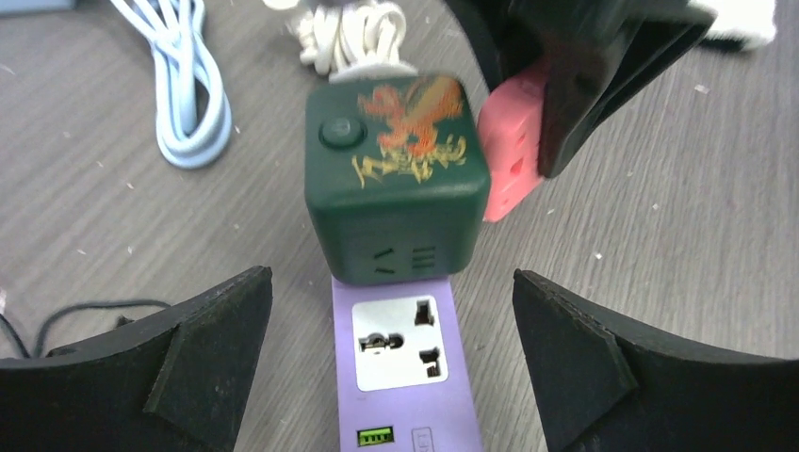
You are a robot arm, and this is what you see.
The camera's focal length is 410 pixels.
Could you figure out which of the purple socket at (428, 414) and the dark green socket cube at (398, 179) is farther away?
purple socket
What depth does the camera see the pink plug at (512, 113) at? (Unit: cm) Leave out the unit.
14.0
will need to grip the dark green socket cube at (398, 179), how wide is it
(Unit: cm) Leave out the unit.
5.5
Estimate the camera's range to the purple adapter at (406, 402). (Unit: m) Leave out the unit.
0.145
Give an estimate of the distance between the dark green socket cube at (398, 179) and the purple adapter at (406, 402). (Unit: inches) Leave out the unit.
3.2
